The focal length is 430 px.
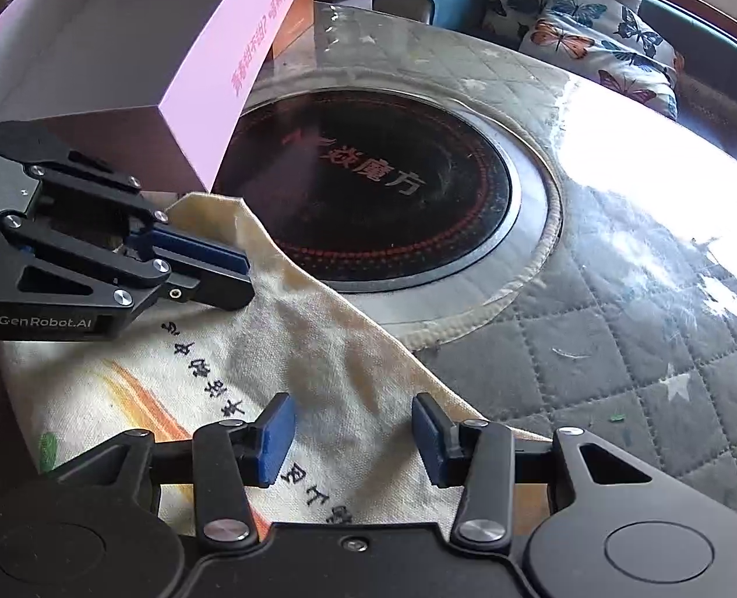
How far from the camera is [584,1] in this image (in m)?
1.203

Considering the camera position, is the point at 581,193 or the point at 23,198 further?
the point at 581,193

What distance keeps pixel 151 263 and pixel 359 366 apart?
0.089m

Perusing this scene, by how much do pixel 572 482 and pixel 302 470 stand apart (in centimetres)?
10.4

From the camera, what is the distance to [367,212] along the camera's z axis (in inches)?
9.76

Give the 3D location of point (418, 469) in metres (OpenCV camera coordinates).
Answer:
(0.016, 0.055, 0.131)

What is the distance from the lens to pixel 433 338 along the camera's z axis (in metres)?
0.193

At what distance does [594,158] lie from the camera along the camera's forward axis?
30.2cm

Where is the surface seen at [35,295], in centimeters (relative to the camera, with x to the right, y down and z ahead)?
(-10.2, -0.1, 10.5)

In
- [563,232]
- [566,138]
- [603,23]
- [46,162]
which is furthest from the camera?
[603,23]

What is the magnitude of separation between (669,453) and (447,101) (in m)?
0.316

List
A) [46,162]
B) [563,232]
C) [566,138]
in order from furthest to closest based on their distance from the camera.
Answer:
[566,138] → [563,232] → [46,162]

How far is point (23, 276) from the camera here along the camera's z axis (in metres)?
0.106

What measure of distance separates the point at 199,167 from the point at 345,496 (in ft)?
0.627

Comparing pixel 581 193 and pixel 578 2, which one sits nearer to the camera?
pixel 581 193

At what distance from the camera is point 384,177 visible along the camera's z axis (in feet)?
0.884

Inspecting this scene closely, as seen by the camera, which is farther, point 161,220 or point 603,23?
point 603,23

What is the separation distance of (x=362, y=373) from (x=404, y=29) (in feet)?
1.587

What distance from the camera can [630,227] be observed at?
0.250 meters

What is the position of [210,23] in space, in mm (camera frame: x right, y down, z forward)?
(-88, -155, 196)

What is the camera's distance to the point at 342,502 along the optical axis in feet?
0.429

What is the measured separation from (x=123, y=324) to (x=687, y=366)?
26.2cm

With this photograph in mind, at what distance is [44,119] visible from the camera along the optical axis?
18.1 centimetres
